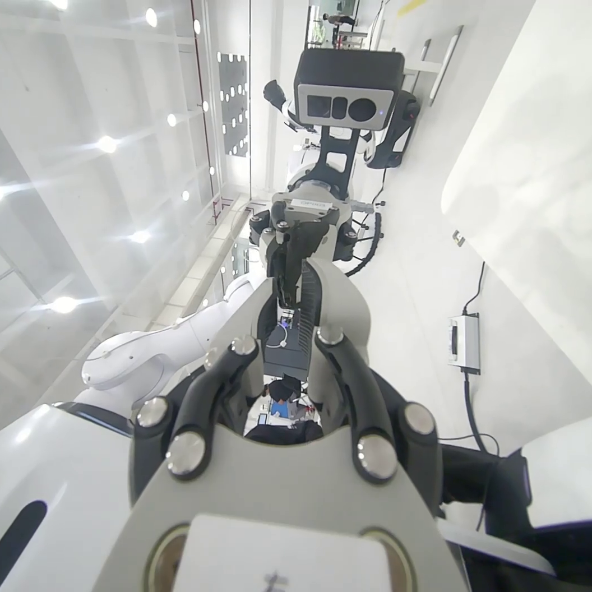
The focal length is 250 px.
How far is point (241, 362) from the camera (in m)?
0.083
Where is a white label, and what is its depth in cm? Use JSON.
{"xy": [229, 554], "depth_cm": 4.4}
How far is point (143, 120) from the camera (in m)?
4.577
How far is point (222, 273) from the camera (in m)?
6.785
